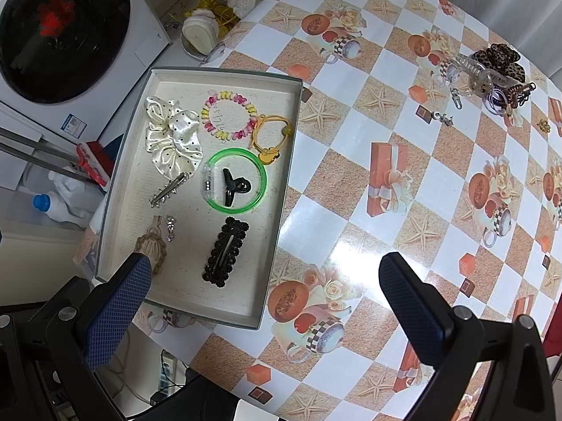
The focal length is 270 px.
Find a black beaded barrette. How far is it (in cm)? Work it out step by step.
Pixel: (226, 250)
Endpoints: (212, 283), (238, 220)
Apparent size = sqrt((238 - 212)^2 + (283 - 220)^2) = 68 px
Real size: about 7.9 cm
Depth = focal length * real size / apparent size = 270 * 7.9 / 68 = 31.4 cm
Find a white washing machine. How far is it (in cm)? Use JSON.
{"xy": [79, 46], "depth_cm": 64.4}
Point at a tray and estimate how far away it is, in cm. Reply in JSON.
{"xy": [177, 288], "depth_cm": 29.8}
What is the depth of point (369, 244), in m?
0.296
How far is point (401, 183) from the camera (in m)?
0.309
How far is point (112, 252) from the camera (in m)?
0.307
